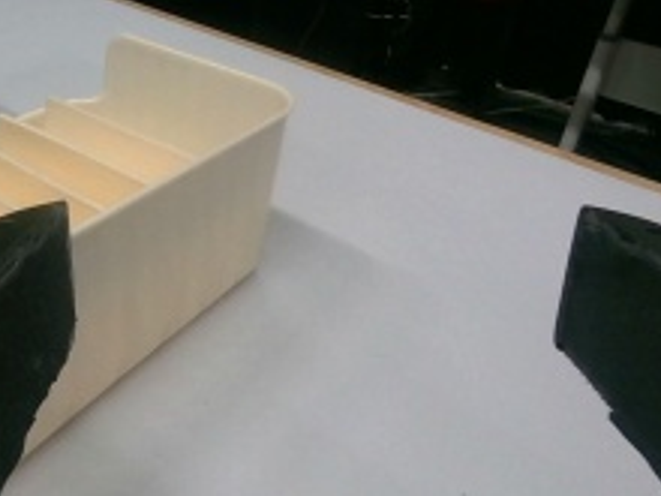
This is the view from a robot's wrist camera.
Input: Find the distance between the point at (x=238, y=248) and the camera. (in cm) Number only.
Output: 28.8
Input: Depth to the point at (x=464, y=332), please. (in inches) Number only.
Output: 12.5
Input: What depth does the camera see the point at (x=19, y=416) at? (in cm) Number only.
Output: 7.3
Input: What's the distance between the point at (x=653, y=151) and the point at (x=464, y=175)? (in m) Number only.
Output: 1.658
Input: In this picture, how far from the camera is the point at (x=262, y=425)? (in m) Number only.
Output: 0.255
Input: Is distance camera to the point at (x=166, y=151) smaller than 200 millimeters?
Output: nope
